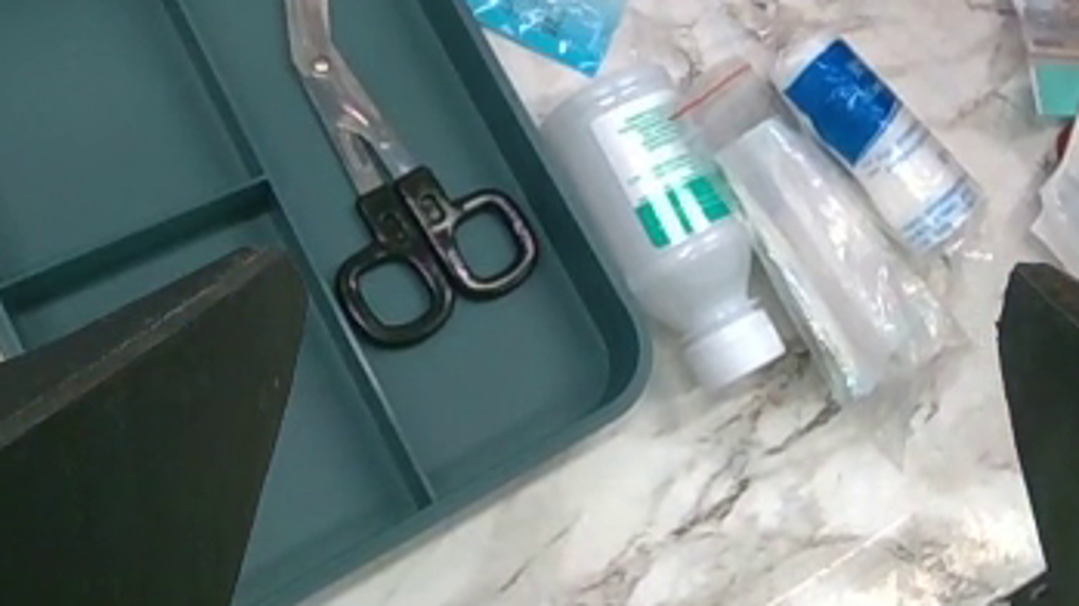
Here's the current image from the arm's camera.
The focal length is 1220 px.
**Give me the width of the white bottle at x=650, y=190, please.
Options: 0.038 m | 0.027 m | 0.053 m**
0.038 m

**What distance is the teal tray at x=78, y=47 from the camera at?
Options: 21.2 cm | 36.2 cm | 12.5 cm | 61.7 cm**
36.2 cm

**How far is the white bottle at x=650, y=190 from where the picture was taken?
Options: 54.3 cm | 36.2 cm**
36.2 cm

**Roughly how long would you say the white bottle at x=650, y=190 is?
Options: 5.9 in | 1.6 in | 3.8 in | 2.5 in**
3.8 in

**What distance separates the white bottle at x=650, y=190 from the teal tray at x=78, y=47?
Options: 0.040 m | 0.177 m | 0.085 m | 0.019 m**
0.177 m

